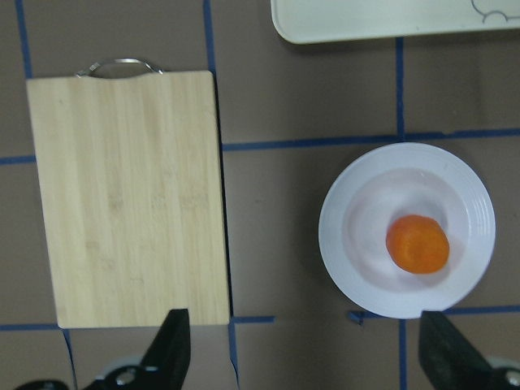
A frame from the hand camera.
how wide would u say the plate at (396,180) is
Answer in cm. No need to be exact. Spell it out. Answer: twenty-two centimetres
Range to the plate at (396,180) (cm)? No need to be exact. Spell it out. Answer: forty-nine centimetres
